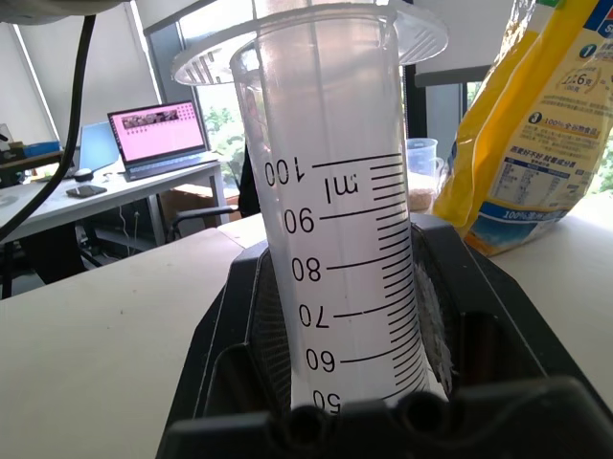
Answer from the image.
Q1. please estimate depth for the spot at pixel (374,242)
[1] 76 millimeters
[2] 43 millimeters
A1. [1]

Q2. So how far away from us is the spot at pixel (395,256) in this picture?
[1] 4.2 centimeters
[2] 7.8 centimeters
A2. [2]

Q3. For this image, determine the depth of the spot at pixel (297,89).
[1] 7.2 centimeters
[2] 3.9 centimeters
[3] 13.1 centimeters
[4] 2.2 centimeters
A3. [1]

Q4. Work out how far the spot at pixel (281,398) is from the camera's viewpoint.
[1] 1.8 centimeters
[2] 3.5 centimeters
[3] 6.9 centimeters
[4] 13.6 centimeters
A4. [3]

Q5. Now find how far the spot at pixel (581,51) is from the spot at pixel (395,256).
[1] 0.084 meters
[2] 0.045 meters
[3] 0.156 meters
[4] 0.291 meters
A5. [4]

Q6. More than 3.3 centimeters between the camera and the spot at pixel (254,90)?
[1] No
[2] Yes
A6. [2]

